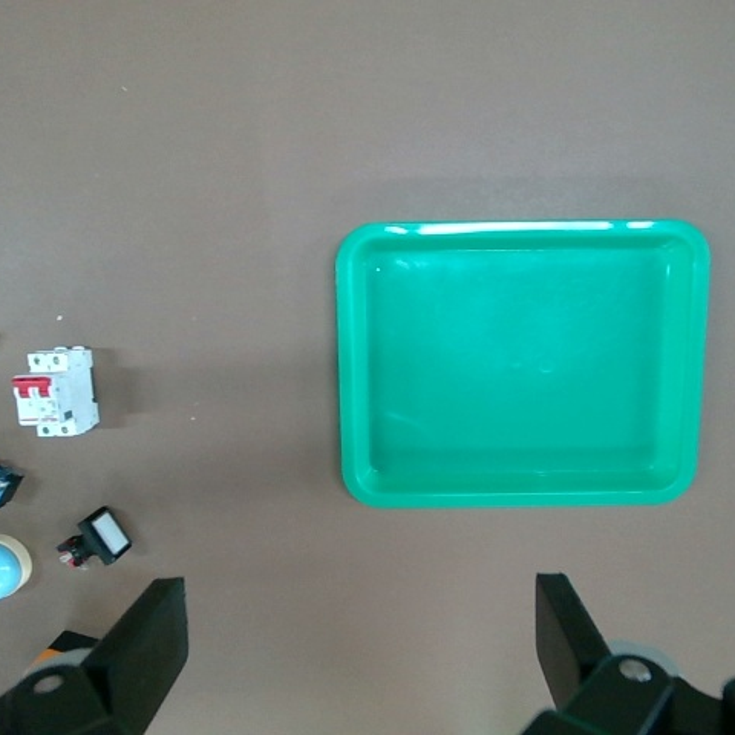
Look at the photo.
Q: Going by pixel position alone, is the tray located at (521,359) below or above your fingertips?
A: Above
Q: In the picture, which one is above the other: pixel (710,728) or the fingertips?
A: The fingertips
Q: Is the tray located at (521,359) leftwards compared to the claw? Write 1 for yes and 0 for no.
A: 0
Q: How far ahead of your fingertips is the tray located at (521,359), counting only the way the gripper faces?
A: About 15.9 in
